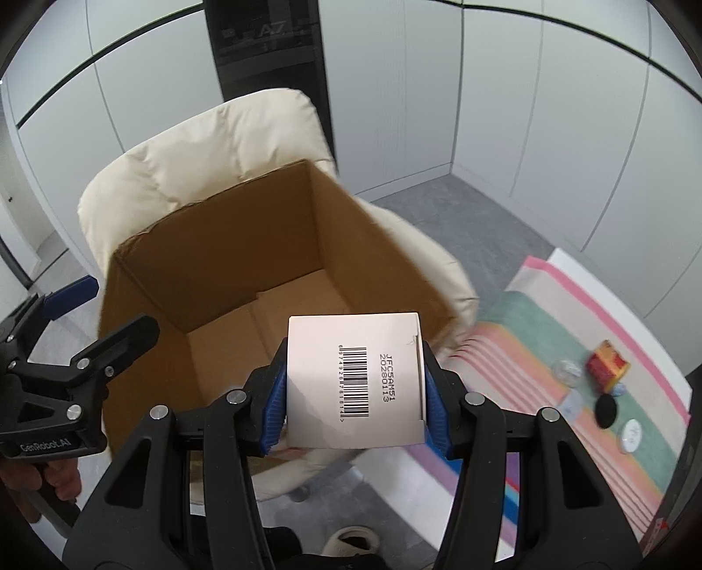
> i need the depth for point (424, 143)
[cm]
~123.3 centimeters
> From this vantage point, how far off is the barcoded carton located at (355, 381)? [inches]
~3.5 inches
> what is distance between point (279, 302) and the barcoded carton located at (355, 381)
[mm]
~371 millimeters
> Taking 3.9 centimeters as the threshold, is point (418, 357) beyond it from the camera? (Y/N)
Y
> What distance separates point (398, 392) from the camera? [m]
~0.088 meters
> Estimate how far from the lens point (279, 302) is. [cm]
~43.9 centimeters
